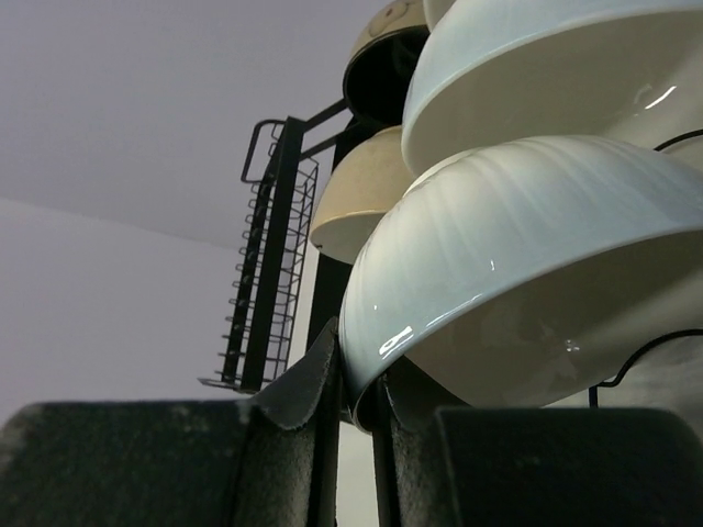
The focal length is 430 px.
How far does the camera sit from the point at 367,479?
38.9 centimetres

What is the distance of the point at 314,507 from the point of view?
0.06 m

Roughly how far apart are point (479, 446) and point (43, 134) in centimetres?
82.7

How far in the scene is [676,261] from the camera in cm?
13.1

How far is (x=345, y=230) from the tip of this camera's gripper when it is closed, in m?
0.09

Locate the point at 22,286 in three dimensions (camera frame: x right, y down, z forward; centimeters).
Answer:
(-58.3, 2.7, 73.6)

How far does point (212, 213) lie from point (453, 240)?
0.80 m

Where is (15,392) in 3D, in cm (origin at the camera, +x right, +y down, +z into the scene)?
(-53.5, 19.0, 66.3)

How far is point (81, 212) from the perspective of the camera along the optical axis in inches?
32.37

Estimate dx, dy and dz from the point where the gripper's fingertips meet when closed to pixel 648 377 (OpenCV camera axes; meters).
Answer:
(0.113, 0.023, 0.016)

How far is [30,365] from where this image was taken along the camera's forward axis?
68.7cm

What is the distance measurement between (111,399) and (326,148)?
562 millimetres

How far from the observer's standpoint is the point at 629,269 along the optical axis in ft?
0.47

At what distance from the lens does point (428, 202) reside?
0.10 meters

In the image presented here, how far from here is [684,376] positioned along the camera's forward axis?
153mm

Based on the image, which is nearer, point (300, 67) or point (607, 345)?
point (607, 345)

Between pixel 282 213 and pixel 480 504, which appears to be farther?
pixel 282 213

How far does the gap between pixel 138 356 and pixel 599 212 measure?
82.5 centimetres

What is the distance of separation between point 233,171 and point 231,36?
24.3 cm

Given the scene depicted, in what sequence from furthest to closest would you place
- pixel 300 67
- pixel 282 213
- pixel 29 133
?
pixel 29 133
pixel 300 67
pixel 282 213

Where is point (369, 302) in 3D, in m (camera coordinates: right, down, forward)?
(0.002, 0.008, 0.104)

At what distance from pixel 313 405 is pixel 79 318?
2.724 feet

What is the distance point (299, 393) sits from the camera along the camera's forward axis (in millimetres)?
85

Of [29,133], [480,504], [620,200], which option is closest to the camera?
[480,504]

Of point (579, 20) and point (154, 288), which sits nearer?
point (579, 20)

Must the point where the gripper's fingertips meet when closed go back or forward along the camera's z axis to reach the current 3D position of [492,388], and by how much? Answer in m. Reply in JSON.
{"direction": "forward", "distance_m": 0.024}

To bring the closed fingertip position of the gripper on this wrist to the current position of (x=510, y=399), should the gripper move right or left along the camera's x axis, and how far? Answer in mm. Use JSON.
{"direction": "right", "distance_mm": 62}
